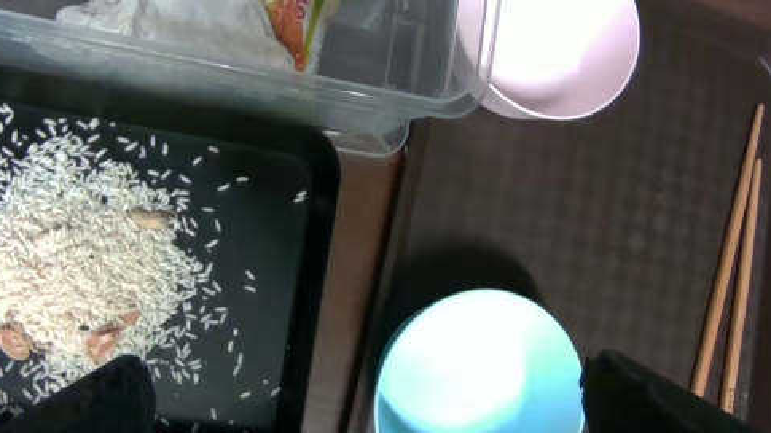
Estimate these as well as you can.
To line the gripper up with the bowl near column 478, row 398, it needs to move 7.1 cm right.
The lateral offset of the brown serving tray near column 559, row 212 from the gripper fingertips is 13.1 cm right.
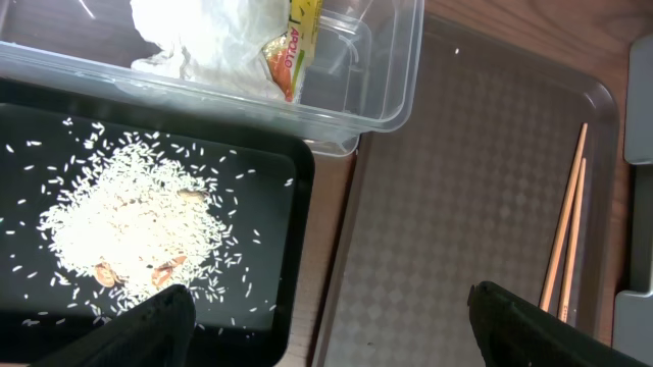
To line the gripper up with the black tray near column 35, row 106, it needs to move 23.6 cm left.
